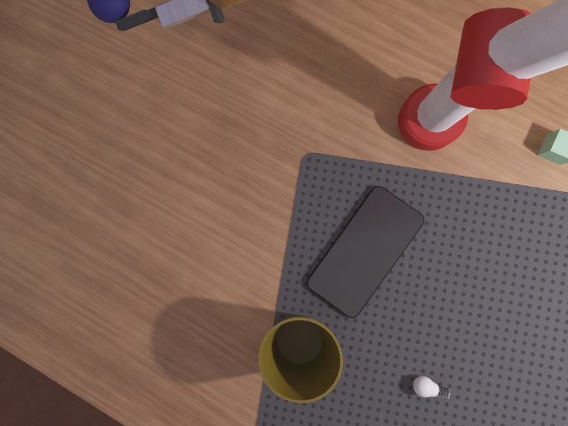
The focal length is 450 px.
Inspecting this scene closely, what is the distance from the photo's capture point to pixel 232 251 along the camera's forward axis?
1.892 feet

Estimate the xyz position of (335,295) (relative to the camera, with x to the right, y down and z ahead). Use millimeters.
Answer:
(63, 103, 560)

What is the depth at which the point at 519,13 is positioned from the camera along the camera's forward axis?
363 mm

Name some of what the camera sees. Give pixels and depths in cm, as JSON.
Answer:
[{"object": "phone", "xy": [365, 251], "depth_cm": 56.3}, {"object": "cube", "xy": [560, 147], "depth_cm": 54.5}, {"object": "bulb", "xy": [429, 388], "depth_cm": 53.6}, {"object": "cup", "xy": [300, 359], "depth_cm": 56.1}]

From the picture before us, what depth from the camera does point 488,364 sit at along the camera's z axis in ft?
1.83

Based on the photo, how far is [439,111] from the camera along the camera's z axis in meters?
0.48

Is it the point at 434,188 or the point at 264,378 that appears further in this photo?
the point at 434,188

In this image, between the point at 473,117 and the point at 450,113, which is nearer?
the point at 450,113

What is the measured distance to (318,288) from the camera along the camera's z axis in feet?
1.84

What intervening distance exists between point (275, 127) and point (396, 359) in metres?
0.33

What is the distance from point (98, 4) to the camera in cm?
38.7

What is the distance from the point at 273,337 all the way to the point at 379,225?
0.19 m

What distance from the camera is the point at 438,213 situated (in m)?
0.57

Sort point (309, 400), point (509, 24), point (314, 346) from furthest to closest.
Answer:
point (314, 346) > point (309, 400) > point (509, 24)

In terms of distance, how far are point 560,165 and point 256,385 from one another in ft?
1.55

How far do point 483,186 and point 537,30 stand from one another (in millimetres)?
277

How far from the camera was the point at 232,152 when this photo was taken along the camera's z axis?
585 millimetres

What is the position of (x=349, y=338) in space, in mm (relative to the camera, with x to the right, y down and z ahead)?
(82, 158, 565)
